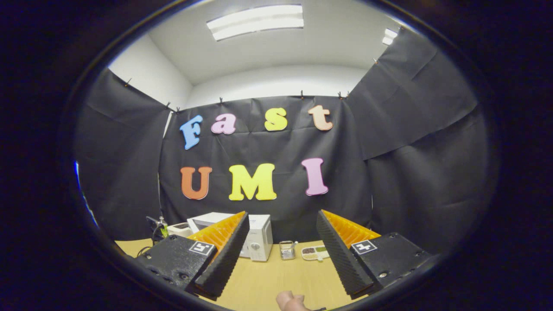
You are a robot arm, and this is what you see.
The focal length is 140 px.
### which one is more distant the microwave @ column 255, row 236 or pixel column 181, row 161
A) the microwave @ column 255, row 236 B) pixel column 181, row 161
B

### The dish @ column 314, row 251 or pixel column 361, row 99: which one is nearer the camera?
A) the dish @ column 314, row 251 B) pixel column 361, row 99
A

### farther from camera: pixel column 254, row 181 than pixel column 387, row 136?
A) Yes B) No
A

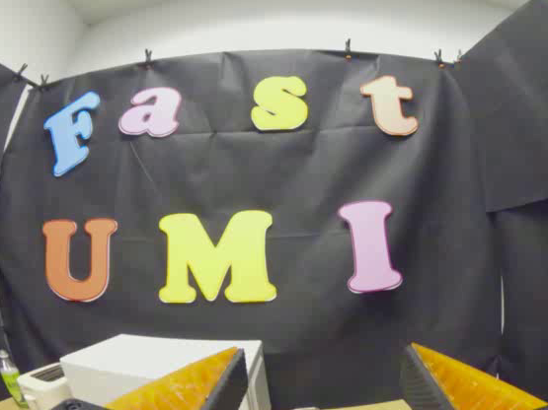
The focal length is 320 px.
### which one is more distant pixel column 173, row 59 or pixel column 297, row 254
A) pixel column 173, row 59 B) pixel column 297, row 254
A

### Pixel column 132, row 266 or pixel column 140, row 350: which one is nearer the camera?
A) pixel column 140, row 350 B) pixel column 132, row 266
A

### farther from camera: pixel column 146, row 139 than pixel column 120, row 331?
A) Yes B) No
A

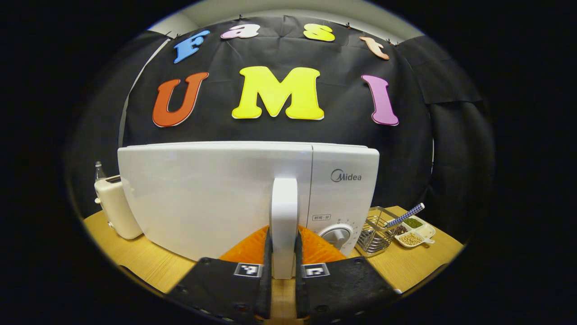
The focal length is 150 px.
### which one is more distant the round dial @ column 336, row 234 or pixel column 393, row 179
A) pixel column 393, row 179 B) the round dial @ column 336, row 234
A

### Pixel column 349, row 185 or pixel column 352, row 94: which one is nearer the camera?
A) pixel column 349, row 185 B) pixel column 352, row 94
A

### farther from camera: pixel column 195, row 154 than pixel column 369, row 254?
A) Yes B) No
B

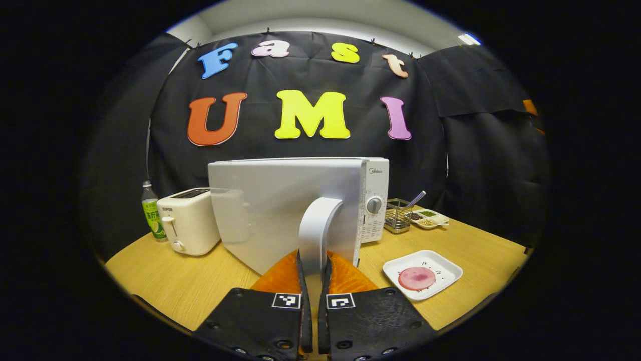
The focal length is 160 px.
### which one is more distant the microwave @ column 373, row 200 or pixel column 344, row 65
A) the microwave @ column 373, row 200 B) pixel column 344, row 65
B

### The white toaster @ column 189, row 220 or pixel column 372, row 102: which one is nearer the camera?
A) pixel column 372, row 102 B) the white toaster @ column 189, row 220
B

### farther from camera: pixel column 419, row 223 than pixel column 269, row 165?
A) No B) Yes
B

